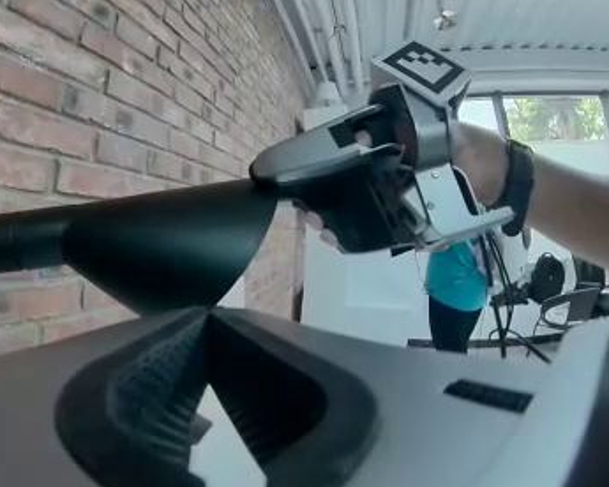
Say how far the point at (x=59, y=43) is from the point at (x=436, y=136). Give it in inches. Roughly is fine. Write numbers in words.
eighteen inches
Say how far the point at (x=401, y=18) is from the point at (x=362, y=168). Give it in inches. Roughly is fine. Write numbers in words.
one hundred four inches
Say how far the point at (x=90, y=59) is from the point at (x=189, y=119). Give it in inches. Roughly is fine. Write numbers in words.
eleven inches
